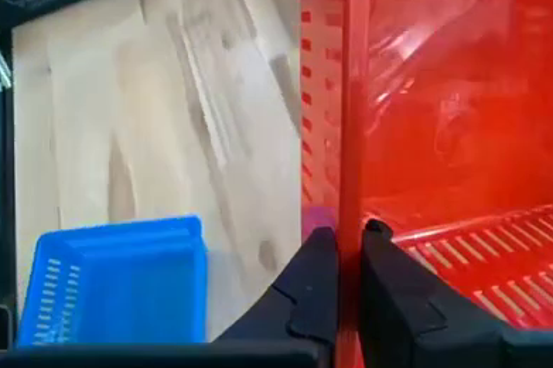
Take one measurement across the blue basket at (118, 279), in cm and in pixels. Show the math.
True size: about 15.4 cm
Opposite edges: (29, 281), (205, 280)
Apparent size = sqrt((205 - 29)^2 + (281 - 280)^2) = 176 px
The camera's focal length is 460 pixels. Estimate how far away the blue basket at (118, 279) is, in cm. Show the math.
Distance from the camera = focal length * true size / apparent size = 460 * 15.4 / 176 = 40.2 cm
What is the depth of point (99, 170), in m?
0.503
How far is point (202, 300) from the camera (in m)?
0.400
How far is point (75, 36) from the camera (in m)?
0.608
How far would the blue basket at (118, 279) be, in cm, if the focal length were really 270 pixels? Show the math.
Distance from the camera = focal length * true size / apparent size = 270 * 15.4 / 176 = 23.6 cm
